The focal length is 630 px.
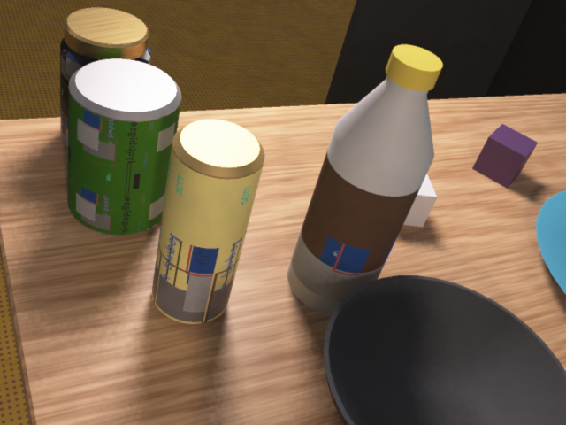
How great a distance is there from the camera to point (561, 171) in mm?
694

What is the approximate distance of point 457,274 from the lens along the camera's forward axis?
1.725ft

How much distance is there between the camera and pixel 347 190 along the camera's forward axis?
0.40m

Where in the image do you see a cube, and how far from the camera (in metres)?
[504, 155], 0.629 metres

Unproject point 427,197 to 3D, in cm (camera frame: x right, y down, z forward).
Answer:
(12.3, -1.3, 54.0)

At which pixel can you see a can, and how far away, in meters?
[119, 144], 0.414 meters

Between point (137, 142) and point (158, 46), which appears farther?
point (158, 46)

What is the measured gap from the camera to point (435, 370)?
43.8 cm

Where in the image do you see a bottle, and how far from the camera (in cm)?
(367, 183), 38.5 cm

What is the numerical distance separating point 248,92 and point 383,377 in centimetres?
195.6

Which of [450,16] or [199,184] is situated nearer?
[199,184]

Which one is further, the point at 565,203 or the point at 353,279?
the point at 565,203

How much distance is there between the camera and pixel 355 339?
419 mm

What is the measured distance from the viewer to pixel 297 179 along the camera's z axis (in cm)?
57.5

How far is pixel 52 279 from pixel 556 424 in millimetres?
336

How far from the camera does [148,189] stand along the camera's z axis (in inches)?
17.67

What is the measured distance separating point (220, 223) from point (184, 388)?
0.351 feet

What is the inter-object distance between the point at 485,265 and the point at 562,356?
0.318ft

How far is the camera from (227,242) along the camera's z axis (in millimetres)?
378

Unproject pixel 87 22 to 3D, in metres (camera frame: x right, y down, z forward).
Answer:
(-0.147, -0.143, 0.478)
